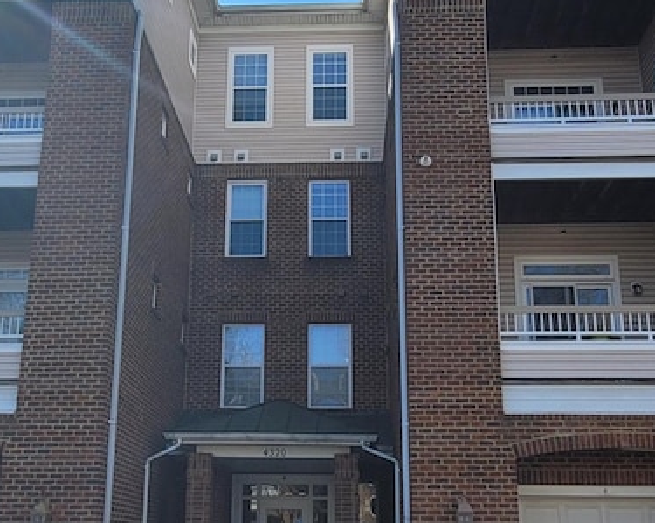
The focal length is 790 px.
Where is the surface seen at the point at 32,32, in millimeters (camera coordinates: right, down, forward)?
(-5368, -4147, 14464)

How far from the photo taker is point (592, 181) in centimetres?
1287

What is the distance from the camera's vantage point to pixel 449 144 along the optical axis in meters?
12.6

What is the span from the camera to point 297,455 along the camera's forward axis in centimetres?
1381

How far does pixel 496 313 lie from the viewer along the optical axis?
11.8 m

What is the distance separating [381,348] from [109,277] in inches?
264

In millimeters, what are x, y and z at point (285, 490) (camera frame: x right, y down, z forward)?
(-864, 4705, 16029)

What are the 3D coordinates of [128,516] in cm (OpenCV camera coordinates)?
(-312, 399, 1210)

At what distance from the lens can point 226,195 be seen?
17871 mm

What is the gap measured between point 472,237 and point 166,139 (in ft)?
21.5

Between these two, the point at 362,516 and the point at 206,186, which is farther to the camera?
the point at 206,186

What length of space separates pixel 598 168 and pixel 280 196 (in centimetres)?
738

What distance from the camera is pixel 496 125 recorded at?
12.8 meters

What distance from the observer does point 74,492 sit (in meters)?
10.9

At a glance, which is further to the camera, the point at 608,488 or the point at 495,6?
the point at 495,6

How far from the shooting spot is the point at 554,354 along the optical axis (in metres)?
11.6

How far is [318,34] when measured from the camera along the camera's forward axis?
19.1m

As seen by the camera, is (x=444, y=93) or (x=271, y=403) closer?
(x=444, y=93)

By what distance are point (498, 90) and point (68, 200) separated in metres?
8.25

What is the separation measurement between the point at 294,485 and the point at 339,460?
2.89m

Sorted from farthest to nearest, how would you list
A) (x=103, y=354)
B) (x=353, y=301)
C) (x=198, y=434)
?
(x=353, y=301)
(x=198, y=434)
(x=103, y=354)

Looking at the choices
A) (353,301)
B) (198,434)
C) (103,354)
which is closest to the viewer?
(103,354)

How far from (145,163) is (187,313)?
412 centimetres
